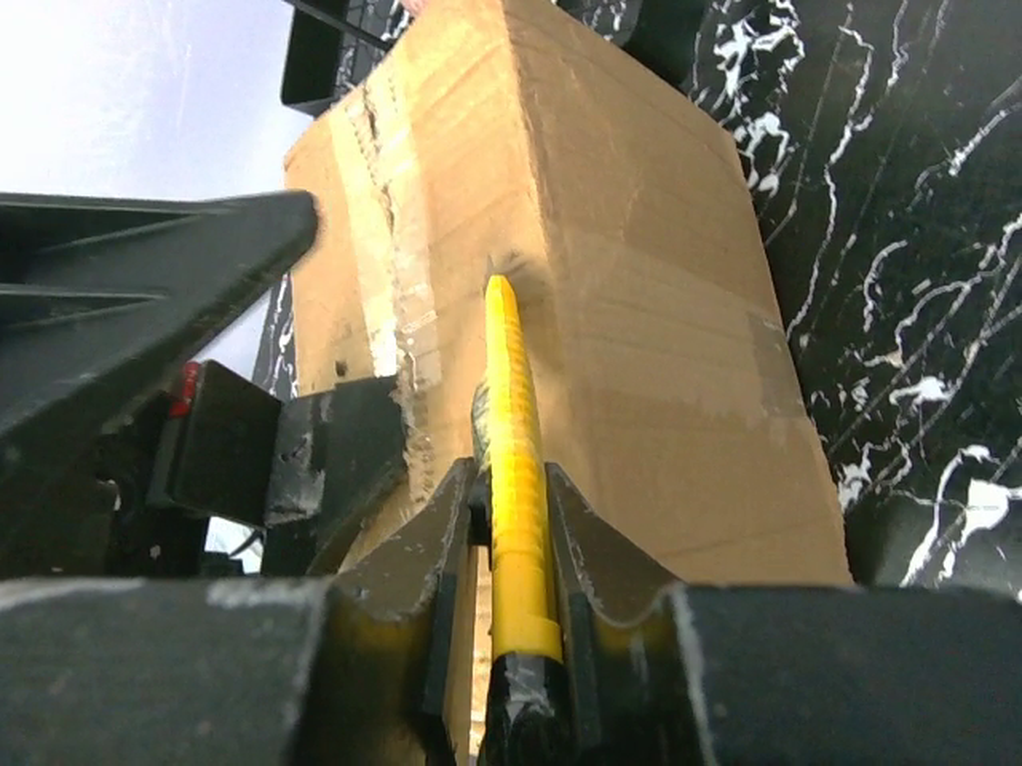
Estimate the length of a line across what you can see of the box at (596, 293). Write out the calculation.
Actual size ~ 21.6 cm
Endpoints: (294, 308), (769, 285)
Size in the image = sqrt((769 - 294)**2 + (308 - 285)**2) = 476 px
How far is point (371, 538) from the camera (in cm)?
21.8
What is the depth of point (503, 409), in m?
0.122
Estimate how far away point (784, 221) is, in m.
0.304
